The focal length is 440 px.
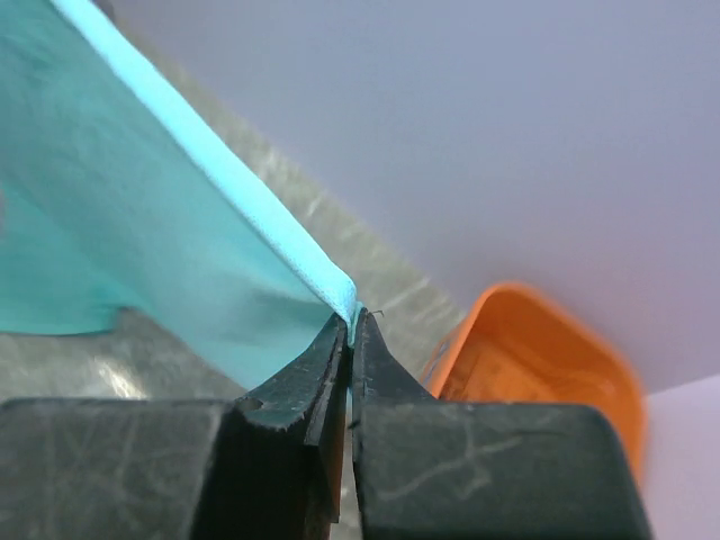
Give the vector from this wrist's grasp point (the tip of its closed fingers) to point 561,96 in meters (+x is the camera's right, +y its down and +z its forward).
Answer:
(0.222, -0.211, 0.343)

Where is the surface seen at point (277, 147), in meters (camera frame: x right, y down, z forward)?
(-0.168, -0.220, 0.811)

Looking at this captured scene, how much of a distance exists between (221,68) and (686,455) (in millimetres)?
899

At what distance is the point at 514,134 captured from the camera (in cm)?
54.8

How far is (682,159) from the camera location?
462mm

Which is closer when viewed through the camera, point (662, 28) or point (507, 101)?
point (662, 28)

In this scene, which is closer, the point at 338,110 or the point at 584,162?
the point at 584,162

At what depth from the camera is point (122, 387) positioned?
1.767 ft

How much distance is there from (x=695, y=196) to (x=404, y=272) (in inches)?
16.94

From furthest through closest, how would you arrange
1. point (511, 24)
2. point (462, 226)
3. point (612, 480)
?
point (462, 226) → point (511, 24) → point (612, 480)

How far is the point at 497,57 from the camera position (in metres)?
0.507

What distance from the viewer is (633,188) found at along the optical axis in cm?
50.6

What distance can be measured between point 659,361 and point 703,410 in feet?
0.269

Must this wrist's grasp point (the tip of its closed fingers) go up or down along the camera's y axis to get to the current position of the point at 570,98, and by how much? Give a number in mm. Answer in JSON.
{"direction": "up", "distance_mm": 207}

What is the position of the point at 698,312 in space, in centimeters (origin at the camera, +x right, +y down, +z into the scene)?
(41.2, 5.6, 54.7)

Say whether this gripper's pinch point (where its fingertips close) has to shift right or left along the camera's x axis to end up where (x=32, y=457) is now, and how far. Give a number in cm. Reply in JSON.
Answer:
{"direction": "left", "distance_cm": 1.9}

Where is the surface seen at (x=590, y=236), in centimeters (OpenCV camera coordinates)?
(28.7, -4.0, 57.1)

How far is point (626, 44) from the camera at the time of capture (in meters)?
0.432

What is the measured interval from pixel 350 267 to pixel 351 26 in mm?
358

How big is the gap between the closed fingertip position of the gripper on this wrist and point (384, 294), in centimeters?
59.4

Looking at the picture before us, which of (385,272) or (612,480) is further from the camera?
(385,272)

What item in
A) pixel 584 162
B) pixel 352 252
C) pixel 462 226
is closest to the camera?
pixel 584 162

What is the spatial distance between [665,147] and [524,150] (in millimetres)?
150

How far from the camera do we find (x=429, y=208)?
69.5 cm

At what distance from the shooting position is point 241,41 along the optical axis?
0.710 meters

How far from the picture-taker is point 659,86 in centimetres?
43.7

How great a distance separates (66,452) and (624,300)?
677 mm
